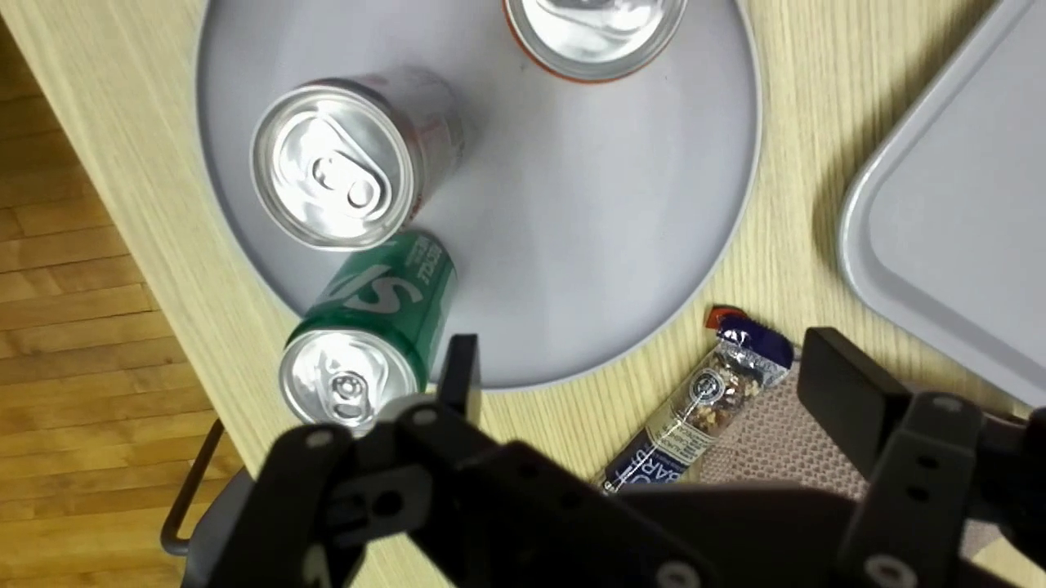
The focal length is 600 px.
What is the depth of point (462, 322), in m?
0.330
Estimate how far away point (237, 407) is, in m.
0.363
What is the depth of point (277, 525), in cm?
8.5
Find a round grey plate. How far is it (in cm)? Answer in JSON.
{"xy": [583, 217], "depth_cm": 30.6}
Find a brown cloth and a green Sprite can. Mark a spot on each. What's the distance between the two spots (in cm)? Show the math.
Brown cloth: at (775, 446), depth ≈ 34.3 cm
Green Sprite can: at (364, 337), depth ≈ 21.8 cm
Gap across the image ≈ 21.4 cm
Depth gap = 34.3 - 21.8 = 12.5 cm
Straight-line distance = √(gap across the image² + depth gap²) = √(21.4² + 12.5²) = 24.8 cm
